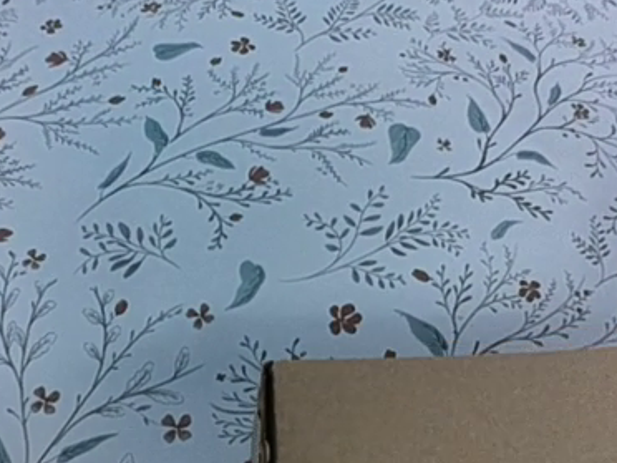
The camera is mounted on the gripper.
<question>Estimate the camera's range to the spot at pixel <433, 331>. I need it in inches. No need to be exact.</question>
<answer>That's 11in.</answer>
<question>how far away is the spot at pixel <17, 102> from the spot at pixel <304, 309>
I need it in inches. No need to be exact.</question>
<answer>Roughly 9in in a straight line.</answer>
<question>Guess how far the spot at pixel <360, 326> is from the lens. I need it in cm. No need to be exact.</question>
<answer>About 27cm from the camera.</answer>
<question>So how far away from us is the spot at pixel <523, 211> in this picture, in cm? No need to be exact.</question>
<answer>About 32cm from the camera.</answer>
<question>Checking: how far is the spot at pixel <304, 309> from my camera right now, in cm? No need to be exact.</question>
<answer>Maybe 27cm.</answer>
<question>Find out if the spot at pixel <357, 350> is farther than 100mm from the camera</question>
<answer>yep</answer>
